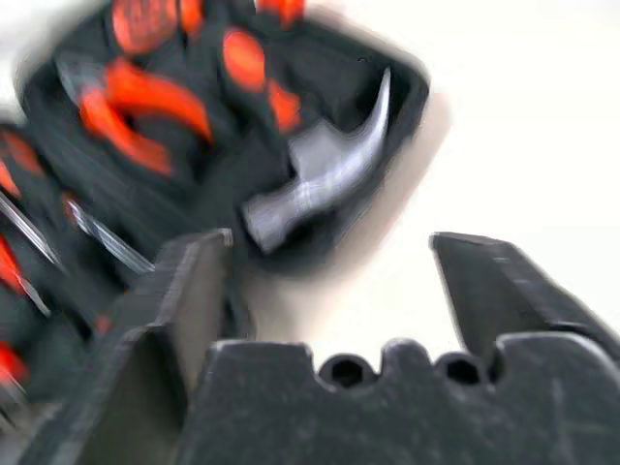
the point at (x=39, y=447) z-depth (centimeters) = 5
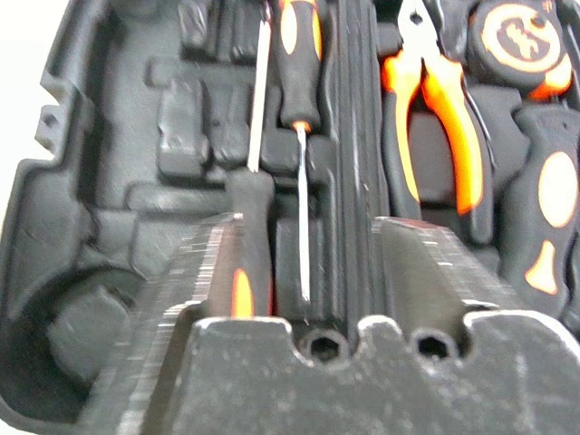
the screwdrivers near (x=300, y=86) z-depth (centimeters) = 18
